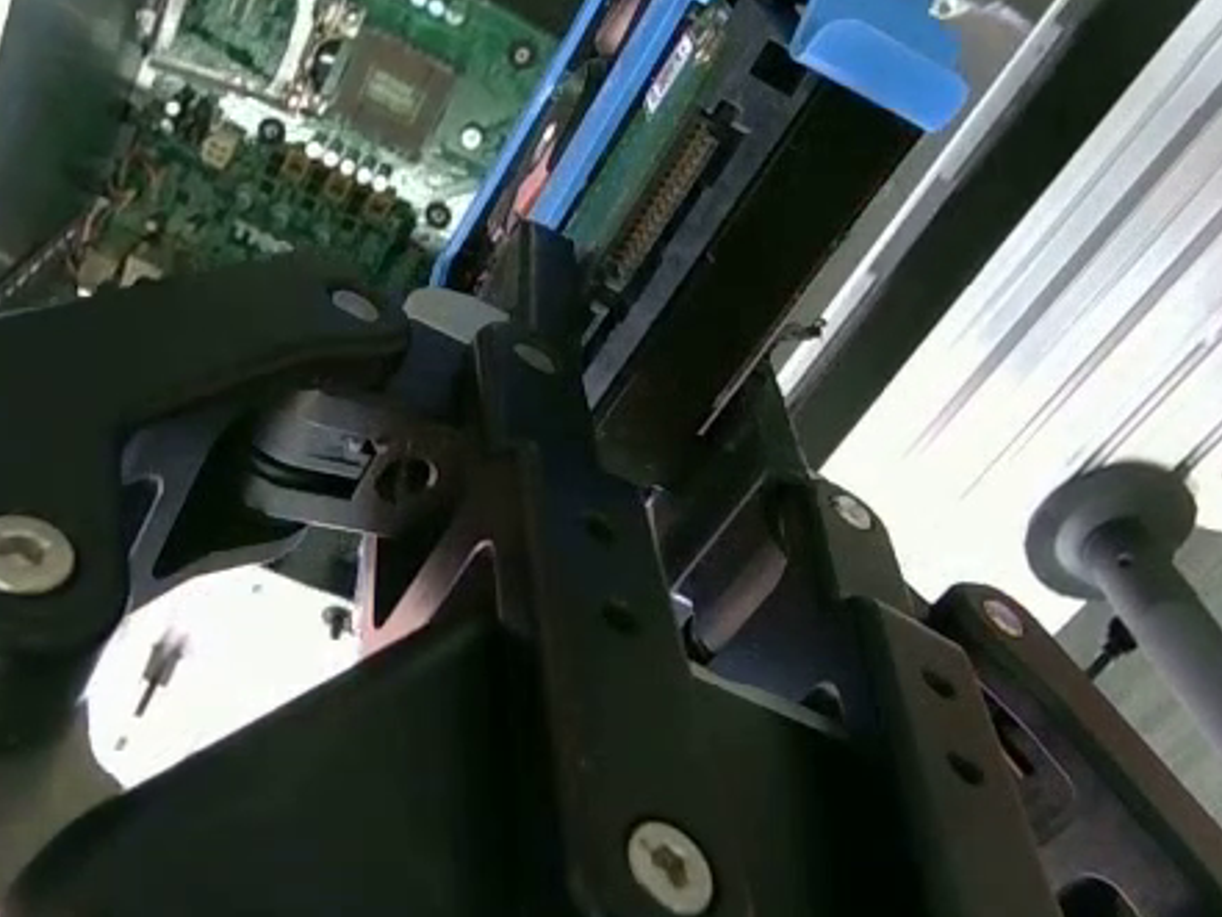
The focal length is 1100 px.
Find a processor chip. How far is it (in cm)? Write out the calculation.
Location: (394, 87)
Edge pixels: (344, 70), (438, 117)
Apparent size = √((438 - 344)² + (117 - 70)²) = 105 px
Physical size ≈ 4.0 cm
Depth = focal length × physical size / apparent size = 1100 × 4.0 / 105 = 41.9 cm
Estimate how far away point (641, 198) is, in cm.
13.6
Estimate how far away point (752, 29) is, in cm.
12.6
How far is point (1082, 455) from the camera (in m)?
0.527
